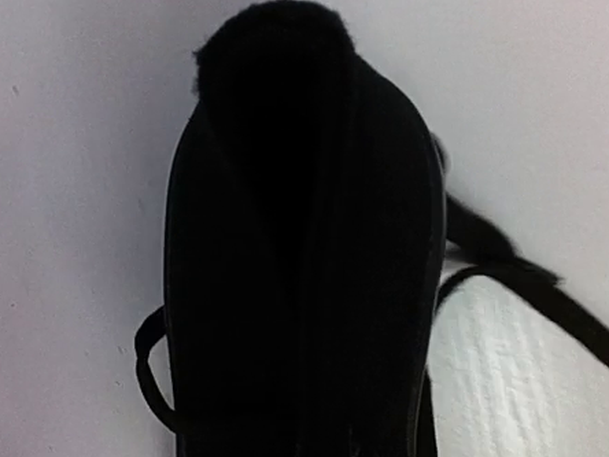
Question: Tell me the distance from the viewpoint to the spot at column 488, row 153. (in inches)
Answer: 5.4 in

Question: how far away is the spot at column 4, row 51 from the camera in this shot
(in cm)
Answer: 15.8 cm

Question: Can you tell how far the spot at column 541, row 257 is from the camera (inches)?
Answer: 5.4 in

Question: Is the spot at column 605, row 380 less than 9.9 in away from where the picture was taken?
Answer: yes

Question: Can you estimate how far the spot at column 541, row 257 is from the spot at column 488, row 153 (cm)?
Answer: 3.8 cm

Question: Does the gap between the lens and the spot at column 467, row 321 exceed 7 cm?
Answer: yes

